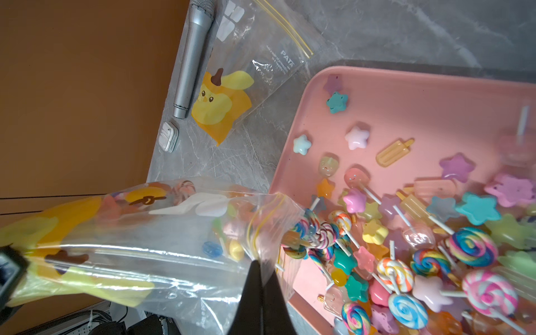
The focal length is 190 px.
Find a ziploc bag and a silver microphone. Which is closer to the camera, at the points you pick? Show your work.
Ziploc bag: at (267, 40), depth ≈ 26.2 cm
Silver microphone: at (201, 22), depth ≈ 37.1 cm
Depths: 26.2 < 37.1
Closer to the camera: ziploc bag
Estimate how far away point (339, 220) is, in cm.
21.1
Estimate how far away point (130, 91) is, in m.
0.47
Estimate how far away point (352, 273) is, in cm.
19.1
